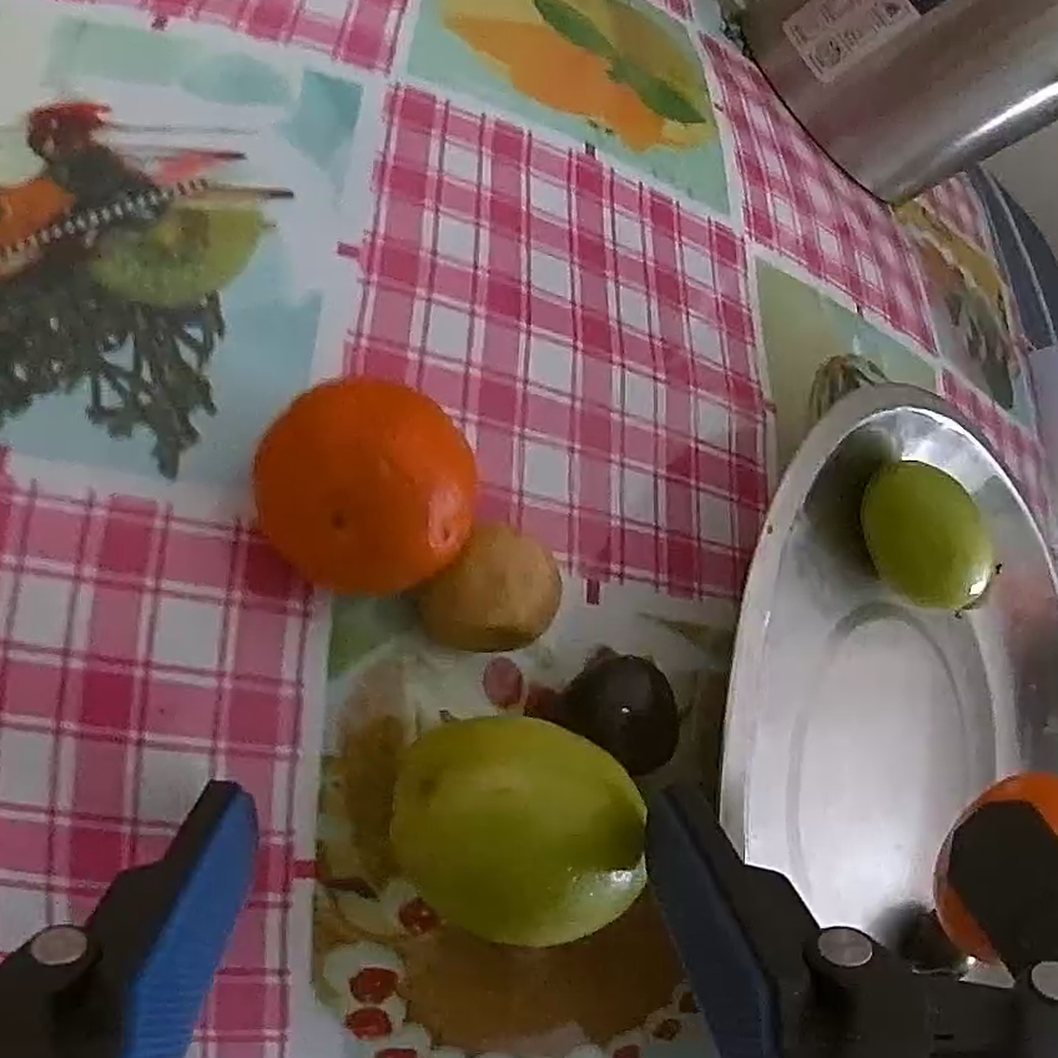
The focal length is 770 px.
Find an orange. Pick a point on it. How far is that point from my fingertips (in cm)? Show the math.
Where the fingertips would meet: at (445, 791), depth: about 13.1 cm
Orange: at (367, 472), depth: about 11.2 cm
Ahead = object depth - fingertip depth = 11.2 - 13.1 = -1.9 cm
Right of the fingertips: about -1.1 cm
Down from the fingertips: about -5.2 cm
Total distance = sqrt(ahead^2 + right^2 + down^2) = sqrt((-1.9)^2 + (-1.1)^2 + (-5.2)^2) = 5.6 cm
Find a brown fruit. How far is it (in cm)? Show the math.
Location: (498, 595)
Opposite edges: (448, 645), (543, 545)
Apparent size = sqrt((543 - 448)^2 + (645 - 545)^2) = 138 px
Physical size: about 2.4 cm
Distance = focal length * physical size / apparent size = 770 * 2.4 / 138 = 13.4 cm
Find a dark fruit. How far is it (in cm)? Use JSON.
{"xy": [616, 703], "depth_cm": 13.9}
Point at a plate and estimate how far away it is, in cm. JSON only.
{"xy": [872, 714], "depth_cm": 20.5}
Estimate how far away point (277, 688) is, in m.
0.131
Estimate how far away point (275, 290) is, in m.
0.142
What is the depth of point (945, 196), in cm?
32.5
